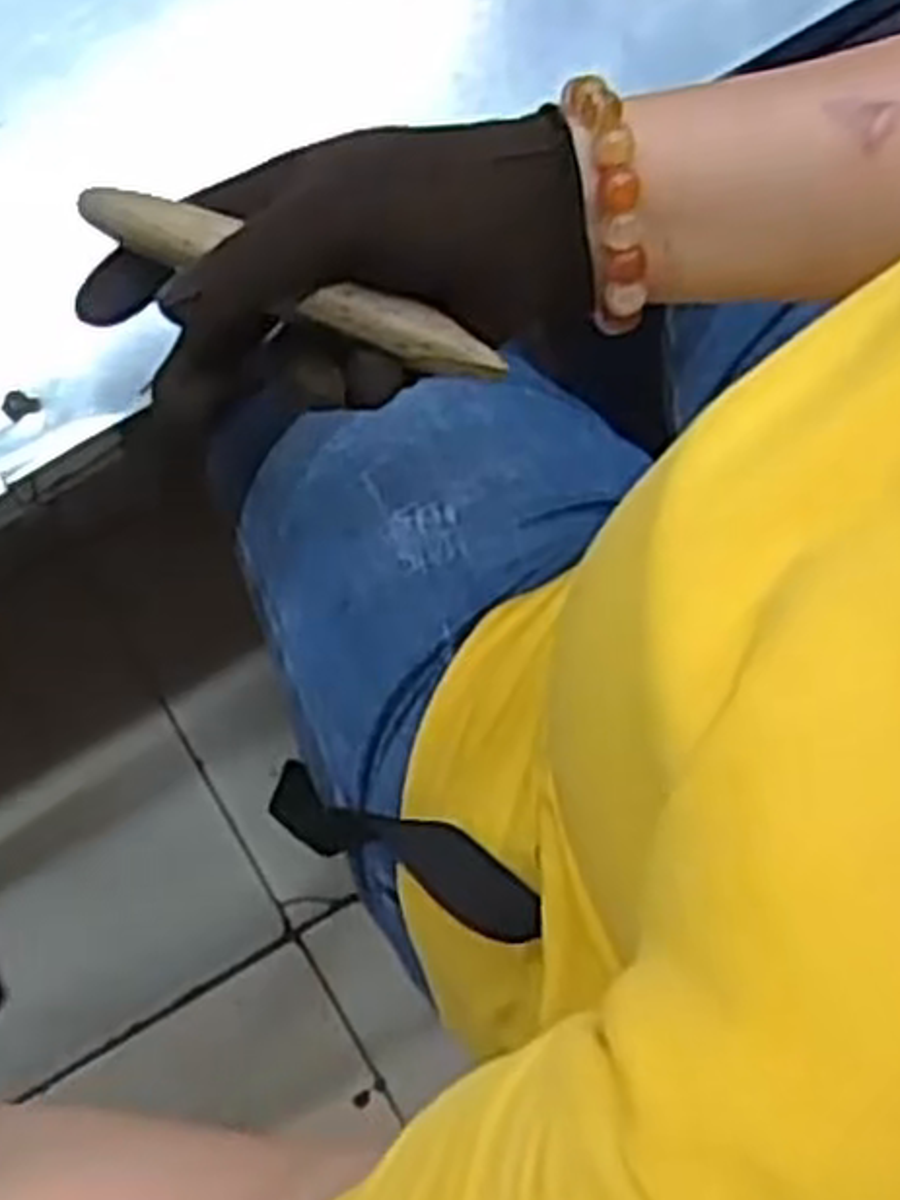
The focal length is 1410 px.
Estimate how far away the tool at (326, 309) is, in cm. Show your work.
Edges: (81, 194), (505, 372)
Physical size across the view: about 13.4 cm
Size in pixels = sqrt((505 - 81)^2 + (372 - 194)^2) = 460 px
Depth = focal length * physical size / size in pixels = 1410 * 13.4 / 460 = 41.1 cm
